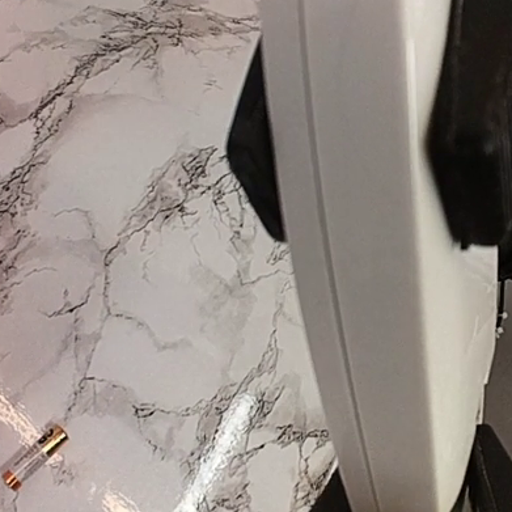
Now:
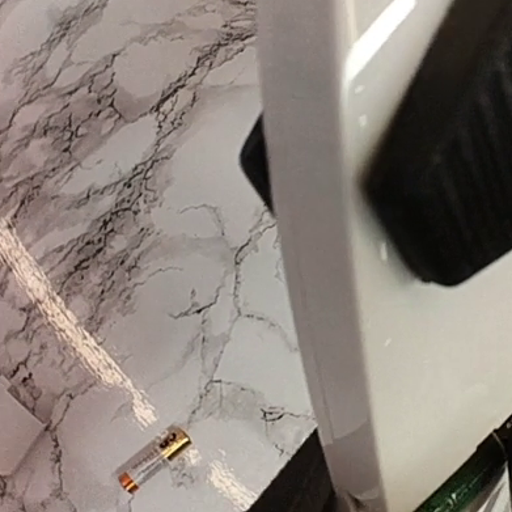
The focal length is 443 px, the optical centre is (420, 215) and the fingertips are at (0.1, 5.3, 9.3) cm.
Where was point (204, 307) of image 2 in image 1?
[76, 306]
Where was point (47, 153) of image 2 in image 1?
out of view
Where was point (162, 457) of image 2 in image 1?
[42, 454]
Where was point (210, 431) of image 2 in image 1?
[85, 427]
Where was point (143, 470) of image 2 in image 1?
[25, 467]
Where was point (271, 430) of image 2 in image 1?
[144, 426]
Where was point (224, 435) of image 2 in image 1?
[99, 431]
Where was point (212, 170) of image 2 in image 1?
[85, 176]
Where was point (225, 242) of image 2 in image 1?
[96, 245]
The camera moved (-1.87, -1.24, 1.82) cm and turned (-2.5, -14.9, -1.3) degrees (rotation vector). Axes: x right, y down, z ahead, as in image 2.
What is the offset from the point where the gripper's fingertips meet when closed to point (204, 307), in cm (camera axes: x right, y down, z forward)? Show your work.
Match in image 1: (76, 306)
Lens distortion: too large to triangulate
Estimated depth ≈ 21.6 cm
Right of the camera ≈ -11.6 cm
Down from the camera ≈ 5.0 cm
Offset = (right, down, depth) - fingertips = (-11.6, 5.0, 21.6) - (0.1, 5.3, 9.3) = (-11.7, -0.3, 12.3) cm
Between the fingers? no
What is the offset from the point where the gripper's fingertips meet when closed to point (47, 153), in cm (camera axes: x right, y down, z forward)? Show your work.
Match in image 1: out of view, so can't triangulate
Estimated depth ≈ 18.4 cm
Right of the camera ≈ -20.7 cm
Down from the camera ≈ -3.4 cm
Offset = (right, down, depth) - fingertips = (-20.7, -3.4, 18.4) - (0.1, 5.3, 9.3) = (-20.8, -8.7, 9.1) cm
Between the fingers? no
